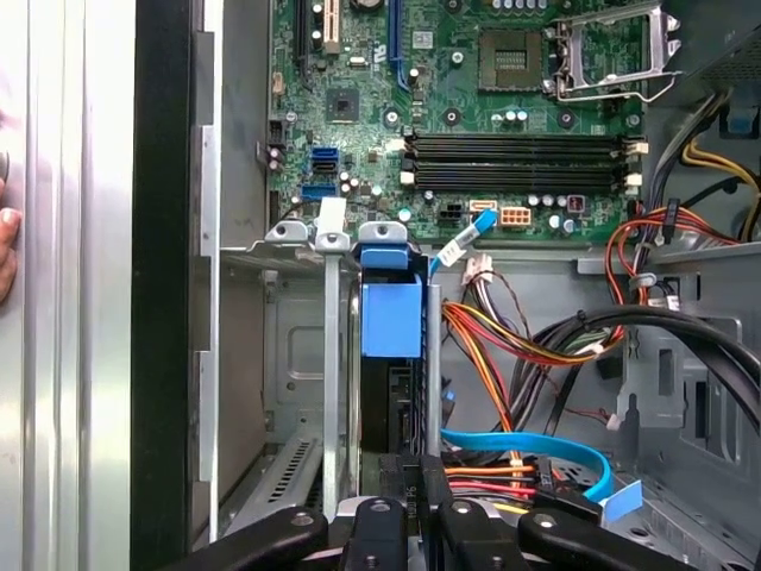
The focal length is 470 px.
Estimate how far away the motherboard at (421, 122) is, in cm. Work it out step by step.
True size ≈ 24.1 cm
Edge pixels: (269, 122), (641, 122)
Size in pixels = 641 − 269 = 372 px
Depth = focal length × true size ÷ size in pixels = 470 × 24.1 ÷ 372 = 30.4 cm
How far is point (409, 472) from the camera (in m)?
0.144
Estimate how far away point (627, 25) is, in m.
0.305
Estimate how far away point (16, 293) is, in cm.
32.8
